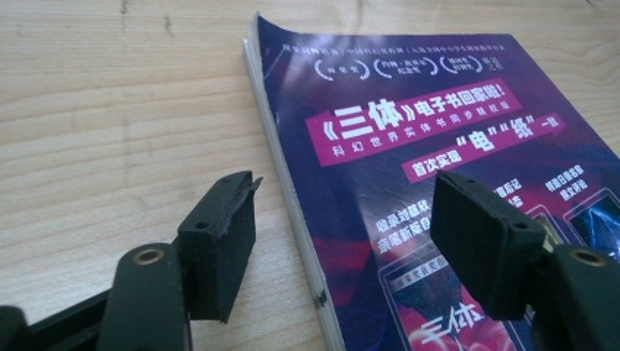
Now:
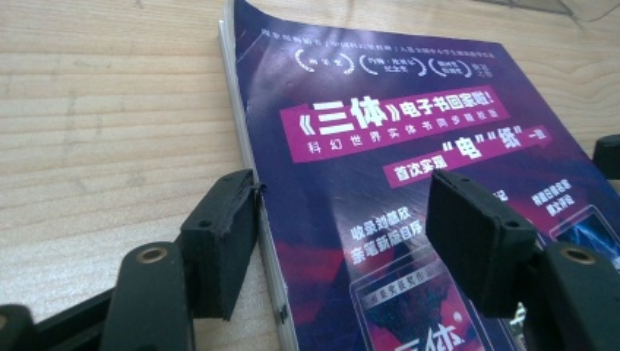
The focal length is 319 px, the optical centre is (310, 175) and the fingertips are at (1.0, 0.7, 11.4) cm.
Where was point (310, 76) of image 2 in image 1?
[330, 85]
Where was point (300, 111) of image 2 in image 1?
[323, 119]
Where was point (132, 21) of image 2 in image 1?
[166, 50]
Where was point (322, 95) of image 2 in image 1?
[342, 102]
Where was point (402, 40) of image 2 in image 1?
[413, 41]
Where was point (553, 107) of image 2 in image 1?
[565, 93]
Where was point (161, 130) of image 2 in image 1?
[203, 148]
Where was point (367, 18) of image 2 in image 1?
[377, 22]
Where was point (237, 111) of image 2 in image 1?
[267, 124]
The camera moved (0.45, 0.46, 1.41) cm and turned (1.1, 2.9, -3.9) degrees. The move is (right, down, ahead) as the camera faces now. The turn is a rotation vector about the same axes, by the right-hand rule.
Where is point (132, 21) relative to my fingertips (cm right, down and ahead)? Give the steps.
Match in image 1: (166, 50)
Lens distortion: small
With the camera's turn undone = (166, 50) rotated by (-1.1, -2.9, 3.9) degrees = (156, 44)
Shift in x = 156 − 132 = 24 px
Pixels from centre = 156 − 310 = -154 px
Depth = (focal length × move right − pixels from centre × move ahead) ÷ shift = (319 × 0.45 − (-154) × 1.41) ÷ 24 = (143.55 − (-217.14)) ÷ 24 = 360.69 ÷ 24 = 15.0 cm
Right of the camera ≈ -8.5 cm
Down from the camera ≈ -7.4 cm
Offset = (right, down, depth) − fingertips = (-8.5, -7.4, 15.0) − (1.0, 0.7, 11.4) = (-9.5, -8.1, 3.6) cm
If I closed now, would that point be between the fingertips? no
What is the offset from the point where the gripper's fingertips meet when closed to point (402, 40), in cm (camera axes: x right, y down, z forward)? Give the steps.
Match in image 1: (413, 41)
Lens distortion: small
With the camera's turn undone = (413, 41) rotated by (-1.1, -2.9, 3.9) degrees = (403, 57)
Shift in y = 57 − 40 = 17 px
Pixels from centre = 57 − 175 = -118 px
Depth = (focal length × move down − pixels from centre × move ahead) ÷ shift = (319 × 0.46 − (-118) × 1.41) ÷ 17 = (146.74 − (-166.38)) ÷ 17 = 313.12 ÷ 17 = 18.4 cm
Right of the camera = (x − centre x) × depth ÷ focal length = (402 − 310) × 18.4 ÷ 319 = 5.3 cm
Down from the camera = (y − centre y) × depth ÷ focal length = (40 − 175) × 18.4 ÷ 319 = -7.8 cm
Offset = (right, down, depth) − fingertips = (5.3, -7.8, 18.4) − (1.0, 0.7, 11.4) = (4.3, -8.5, 7.0) cm
If I closed now, would that point be between the fingertips? no
